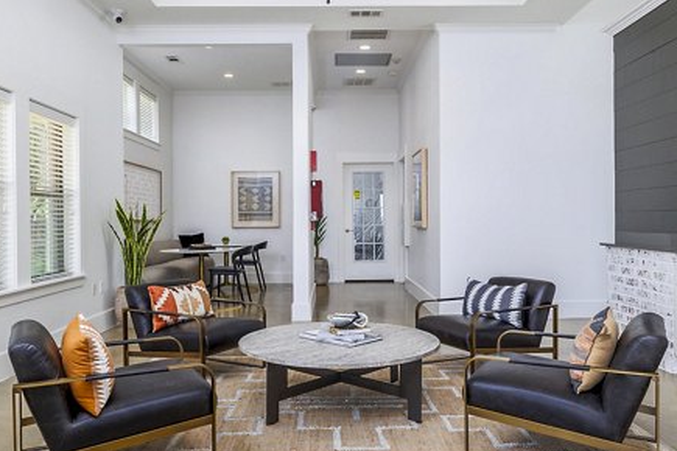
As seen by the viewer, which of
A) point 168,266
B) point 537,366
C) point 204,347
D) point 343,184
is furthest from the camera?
point 343,184

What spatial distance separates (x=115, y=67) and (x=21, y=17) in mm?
1715

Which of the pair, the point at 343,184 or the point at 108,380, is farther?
the point at 343,184

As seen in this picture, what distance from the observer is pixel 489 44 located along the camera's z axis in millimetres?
5850

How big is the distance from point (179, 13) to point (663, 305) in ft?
17.1

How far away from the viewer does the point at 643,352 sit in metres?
2.25

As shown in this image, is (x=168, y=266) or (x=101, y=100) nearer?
(x=101, y=100)

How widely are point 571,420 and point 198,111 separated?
8.40 meters

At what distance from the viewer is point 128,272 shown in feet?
18.4

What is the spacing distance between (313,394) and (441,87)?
149 inches

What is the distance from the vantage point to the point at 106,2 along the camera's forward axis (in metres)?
5.12

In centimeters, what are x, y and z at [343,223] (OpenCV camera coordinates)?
(8, -4, 944)

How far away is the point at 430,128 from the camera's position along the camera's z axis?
6.42 meters

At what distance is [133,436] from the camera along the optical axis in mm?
2318

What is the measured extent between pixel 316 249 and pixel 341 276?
2.26ft

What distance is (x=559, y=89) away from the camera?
5842 mm

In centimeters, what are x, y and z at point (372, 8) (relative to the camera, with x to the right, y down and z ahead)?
(34, -219, 530)

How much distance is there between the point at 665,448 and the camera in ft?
8.88

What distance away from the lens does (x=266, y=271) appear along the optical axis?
31.3ft

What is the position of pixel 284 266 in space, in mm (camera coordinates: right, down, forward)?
(-986, 744, 9511)

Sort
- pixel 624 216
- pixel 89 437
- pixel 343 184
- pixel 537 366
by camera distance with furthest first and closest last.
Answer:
pixel 343 184, pixel 624 216, pixel 537 366, pixel 89 437

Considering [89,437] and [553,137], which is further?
[553,137]

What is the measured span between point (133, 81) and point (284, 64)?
7.24 ft
